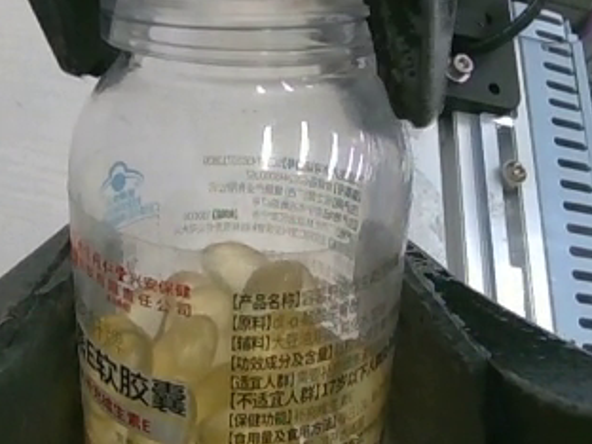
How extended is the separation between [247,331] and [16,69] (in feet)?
0.731

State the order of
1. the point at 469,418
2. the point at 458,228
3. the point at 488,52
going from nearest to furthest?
1. the point at 469,418
2. the point at 458,228
3. the point at 488,52

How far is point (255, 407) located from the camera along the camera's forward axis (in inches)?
3.90

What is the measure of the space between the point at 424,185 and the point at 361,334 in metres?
0.232

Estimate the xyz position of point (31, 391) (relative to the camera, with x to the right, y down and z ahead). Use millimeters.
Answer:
(-34, 21, 94)

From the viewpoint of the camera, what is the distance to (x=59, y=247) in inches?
4.82

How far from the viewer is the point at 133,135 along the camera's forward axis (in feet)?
0.301

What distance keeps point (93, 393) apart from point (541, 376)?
6.1cm

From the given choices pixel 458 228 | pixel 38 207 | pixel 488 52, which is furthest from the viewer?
pixel 488 52

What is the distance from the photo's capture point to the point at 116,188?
0.094m

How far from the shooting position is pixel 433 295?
0.346 feet

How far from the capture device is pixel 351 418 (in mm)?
108

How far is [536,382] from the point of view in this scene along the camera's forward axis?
0.251 ft

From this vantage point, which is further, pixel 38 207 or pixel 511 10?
pixel 511 10

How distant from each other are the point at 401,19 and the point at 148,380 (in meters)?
0.056

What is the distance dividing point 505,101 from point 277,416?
0.285 m

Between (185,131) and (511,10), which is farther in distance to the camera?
(511,10)

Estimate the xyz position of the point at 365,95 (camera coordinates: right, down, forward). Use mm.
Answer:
(9, -17, 97)

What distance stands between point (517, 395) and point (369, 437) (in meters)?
0.046

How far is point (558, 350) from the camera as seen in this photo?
0.293ft

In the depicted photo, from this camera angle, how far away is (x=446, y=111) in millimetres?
350

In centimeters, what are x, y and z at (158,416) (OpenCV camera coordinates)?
(-1.8, 2.6, 10.0)

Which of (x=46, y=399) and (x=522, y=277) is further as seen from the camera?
(x=522, y=277)
